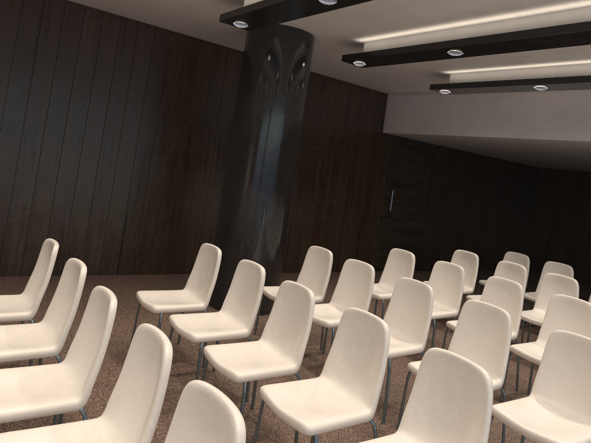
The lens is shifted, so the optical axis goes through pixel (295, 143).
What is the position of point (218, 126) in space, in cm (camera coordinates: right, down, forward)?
(-107, -24, 701)

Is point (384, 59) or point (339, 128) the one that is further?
point (339, 128)

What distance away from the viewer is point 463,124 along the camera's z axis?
763cm

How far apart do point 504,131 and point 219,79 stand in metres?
4.04

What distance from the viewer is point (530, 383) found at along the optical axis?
14.2 feet

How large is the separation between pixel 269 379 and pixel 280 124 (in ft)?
8.49

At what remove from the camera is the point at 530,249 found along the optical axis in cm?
1205

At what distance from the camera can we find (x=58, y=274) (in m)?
5.86

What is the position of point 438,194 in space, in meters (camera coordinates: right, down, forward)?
(2.83, 1.01, 9.96)

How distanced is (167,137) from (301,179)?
2301mm

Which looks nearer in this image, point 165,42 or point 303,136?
point 165,42

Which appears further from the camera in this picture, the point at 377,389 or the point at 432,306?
the point at 432,306

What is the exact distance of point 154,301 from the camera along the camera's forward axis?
12.8 ft

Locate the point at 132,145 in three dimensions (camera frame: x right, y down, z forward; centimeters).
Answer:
(-203, 2, 631)

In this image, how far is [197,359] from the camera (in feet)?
13.3

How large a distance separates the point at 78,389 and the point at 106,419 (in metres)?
0.32

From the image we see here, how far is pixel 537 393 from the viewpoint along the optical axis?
305 centimetres

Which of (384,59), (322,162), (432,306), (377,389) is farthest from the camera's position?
(322,162)

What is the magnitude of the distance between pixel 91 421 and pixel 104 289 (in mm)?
622

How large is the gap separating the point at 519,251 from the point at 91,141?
9955mm

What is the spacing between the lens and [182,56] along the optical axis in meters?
6.65

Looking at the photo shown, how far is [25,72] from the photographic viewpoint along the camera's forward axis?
557 centimetres

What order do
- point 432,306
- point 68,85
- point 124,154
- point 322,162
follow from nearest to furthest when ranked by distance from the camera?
point 432,306 → point 68,85 → point 124,154 → point 322,162
